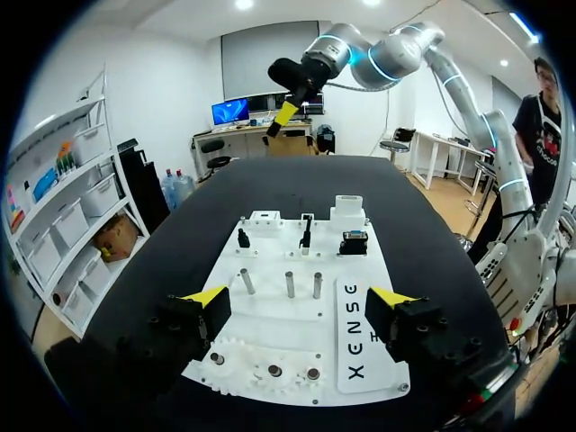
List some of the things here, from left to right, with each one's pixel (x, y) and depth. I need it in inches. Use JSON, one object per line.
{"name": "white desk", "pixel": [201, 168], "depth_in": 100.8}
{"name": "black stool", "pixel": [213, 165], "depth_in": 75.9}
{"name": "computer monitor", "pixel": [237, 110], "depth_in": 99.0}
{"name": "metal peg", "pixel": [289, 275], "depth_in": 7.9}
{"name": "white assembly board", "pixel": [297, 332], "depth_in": 7.0}
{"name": "metal peg", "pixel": [318, 279], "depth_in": 7.7}
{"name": "white desk", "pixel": [426, 183], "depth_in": 82.8}

